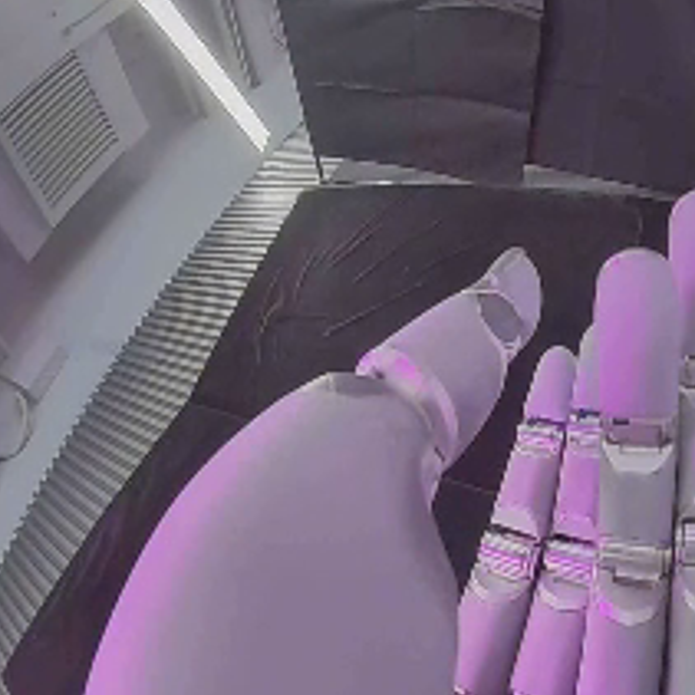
If I'm looking through this camera, how far away is the surface at <139, 396> (centimeters)? -> I'd estimate 126cm.
If I'm looking through this camera, how far away is the surface at <423, 176> (centimeters)? -> I'd estimate 143cm.
If I'm looking through this camera, how far away is the surface at <107, 47> (centimeters)? -> I'd estimate 177cm.
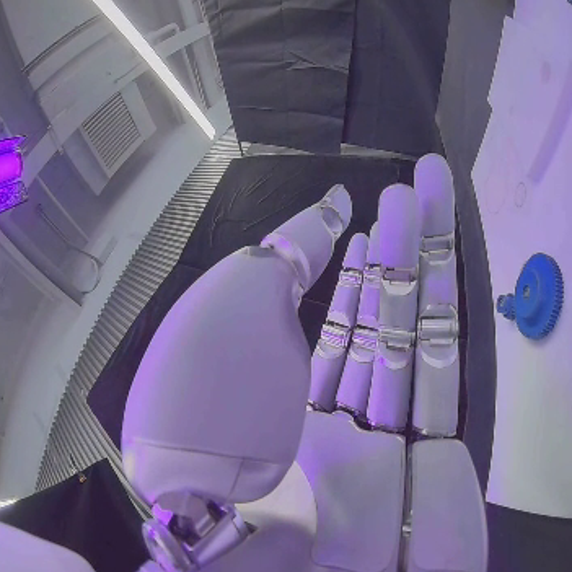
If I'm looking through this camera, how far away is the surface at <95, 330> (centimeters)? -> I'd estimate 101cm.
If I'm looking through this camera, how far away is the surface at <154, 105> (centimeters)? -> I'd estimate 166cm.
If I'm looking through this camera, how far away is the surface at <198, 160> (centimeters)? -> I'd estimate 166cm.
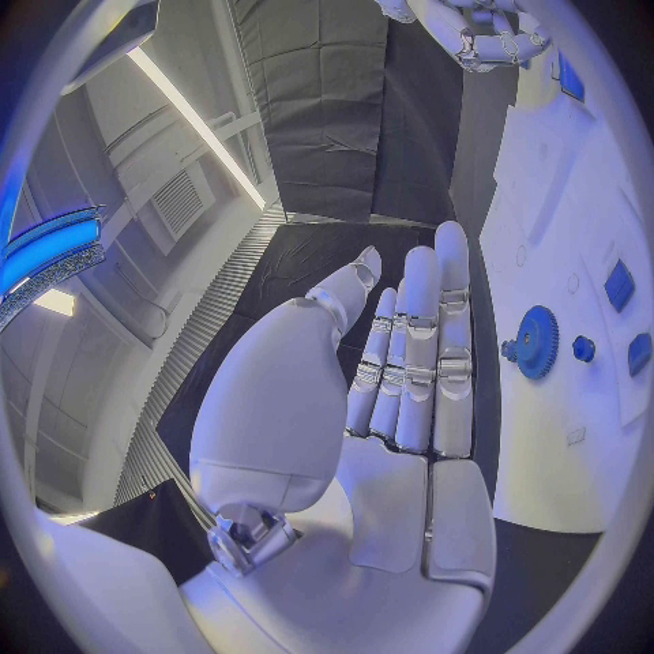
If I'm looking through this camera, how far away is the surface at <183, 270> (centimeters)? -> I'd estimate 143cm.
If I'm looking through this camera, how far away is the surface at <198, 312> (centimeters)? -> I'd estimate 117cm.
If I'm looking through this camera, how far away is the surface at <296, 207> (centimeters)? -> I'd estimate 138cm.
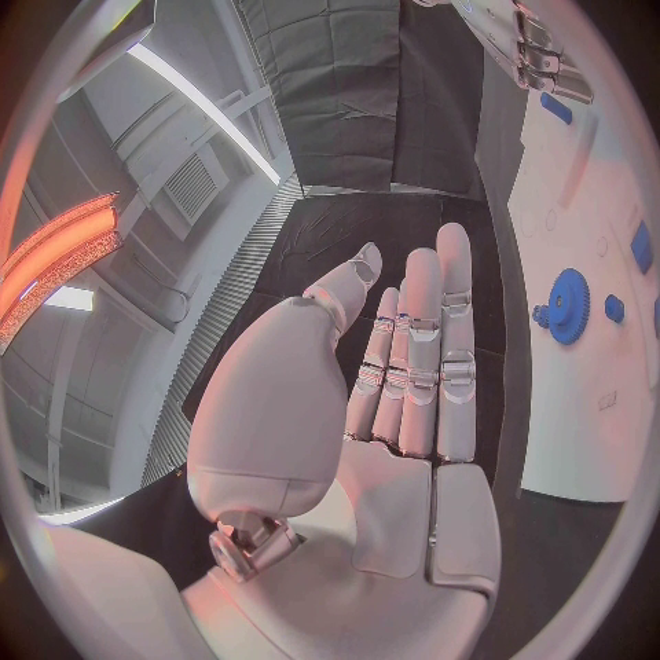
If I'm looking through this camera, how far away is the surface at <470, 197> (centimeters)? -> I'd estimate 85cm.
If I'm looking through this camera, how far away is the surface at <209, 286> (centimeters)? -> I'd estimate 131cm.
If I'm looking through this camera, how far away is the surface at <235, 186> (centimeters)? -> I'd estimate 180cm.
